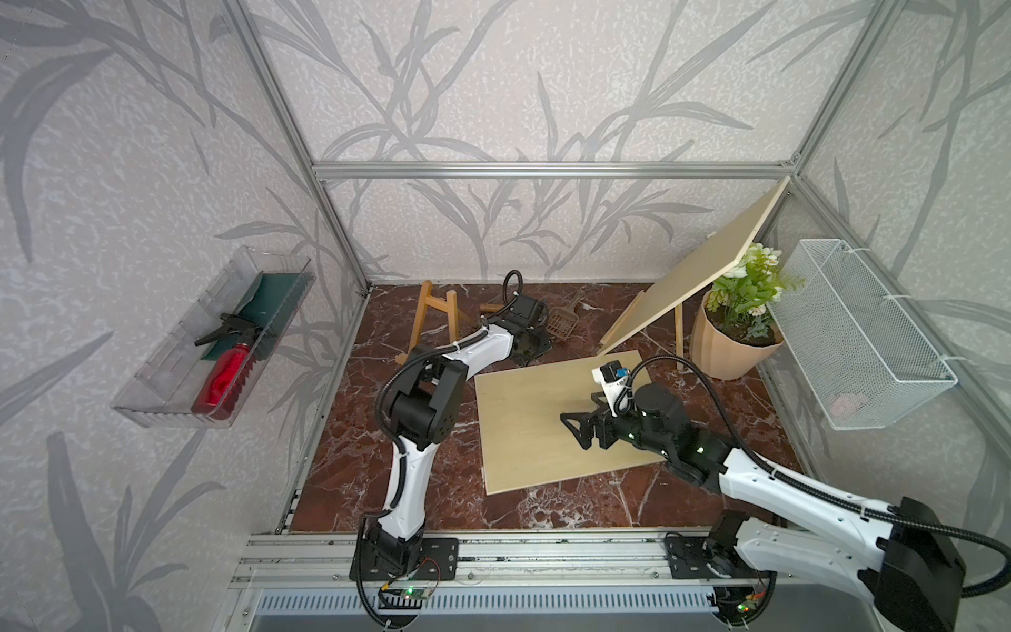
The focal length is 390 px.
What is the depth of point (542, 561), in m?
0.759
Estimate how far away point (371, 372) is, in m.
1.033
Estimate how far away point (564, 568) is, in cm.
74.3
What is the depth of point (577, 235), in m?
1.142
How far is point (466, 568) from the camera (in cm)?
74.3
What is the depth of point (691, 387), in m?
0.998
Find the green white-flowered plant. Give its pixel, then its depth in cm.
(747, 294), 84.0 cm
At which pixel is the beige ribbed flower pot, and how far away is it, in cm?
(713, 354), 93.2 cm
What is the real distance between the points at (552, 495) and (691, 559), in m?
0.290
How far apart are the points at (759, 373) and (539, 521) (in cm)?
68.9
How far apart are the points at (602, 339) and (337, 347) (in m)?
0.759
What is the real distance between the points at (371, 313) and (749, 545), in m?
1.055
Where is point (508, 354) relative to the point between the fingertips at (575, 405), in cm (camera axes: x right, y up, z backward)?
-13.2, 10.5, 2.2
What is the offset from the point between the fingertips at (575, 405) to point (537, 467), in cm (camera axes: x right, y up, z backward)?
-7.4, -15.6, -8.6
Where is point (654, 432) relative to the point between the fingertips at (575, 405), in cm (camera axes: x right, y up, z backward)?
10.6, -0.5, 16.2
